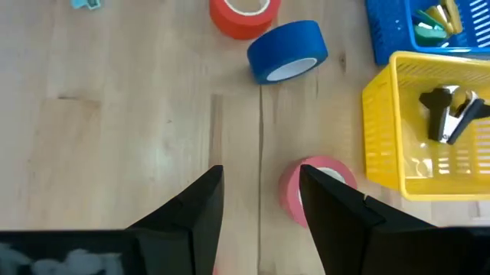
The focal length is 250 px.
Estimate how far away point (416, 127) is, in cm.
25.0
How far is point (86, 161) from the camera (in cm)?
19.4
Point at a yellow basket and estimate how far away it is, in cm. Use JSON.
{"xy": [436, 171], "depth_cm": 24.7}
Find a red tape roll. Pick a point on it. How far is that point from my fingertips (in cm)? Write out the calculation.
Where the fingertips would meet: at (268, 179), depth ≈ 10.9 cm
Red tape roll: at (242, 25), depth ≈ 20.9 cm
Ahead = object depth − fingertip depth = 20.9 − 10.9 = 10.0 cm
Right of the fingertips ≈ -1.2 cm
Down from the fingertips ≈ -11.2 cm
Total distance = √(ahead² + right² + down²) = √(10.0² + (-1.2)² + (-11.2)²) = 15.1 cm
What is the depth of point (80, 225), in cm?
18.8
